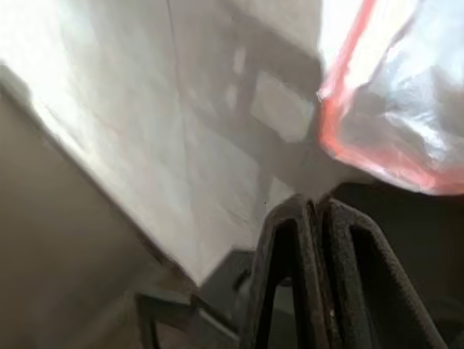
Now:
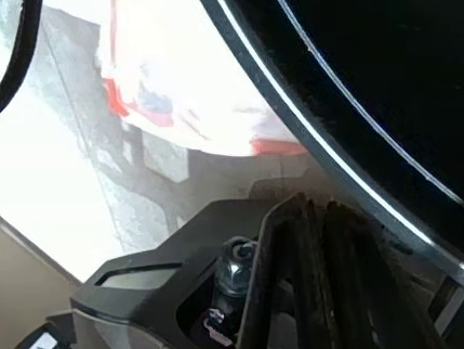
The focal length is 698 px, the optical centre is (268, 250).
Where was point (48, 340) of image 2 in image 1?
out of view
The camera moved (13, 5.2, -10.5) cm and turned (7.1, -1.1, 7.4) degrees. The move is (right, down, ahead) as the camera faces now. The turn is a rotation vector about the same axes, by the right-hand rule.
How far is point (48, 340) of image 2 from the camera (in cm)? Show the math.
Match in image 1: out of view, so can't triangulate
Depth by eye ≈ 46.2 cm
